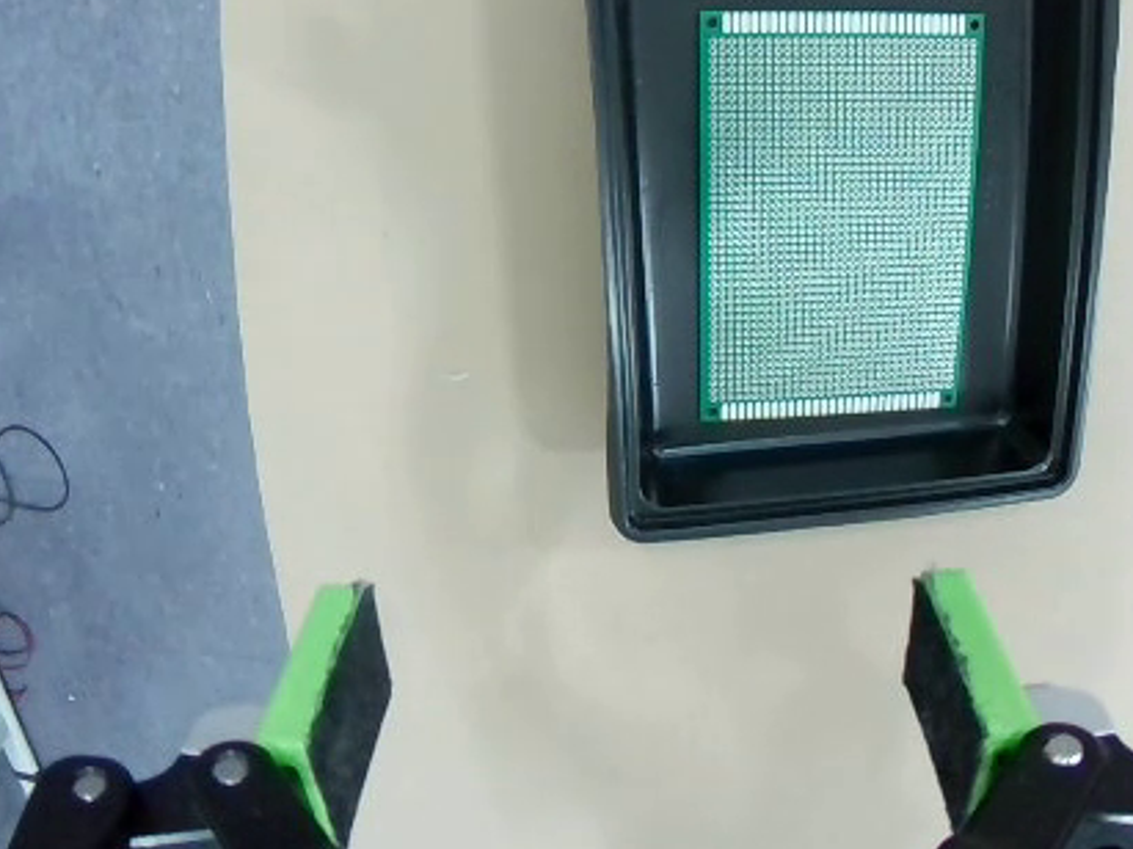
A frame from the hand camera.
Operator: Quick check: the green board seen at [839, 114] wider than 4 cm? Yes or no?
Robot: Yes
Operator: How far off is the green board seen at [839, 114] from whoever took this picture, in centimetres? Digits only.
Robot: 26.4
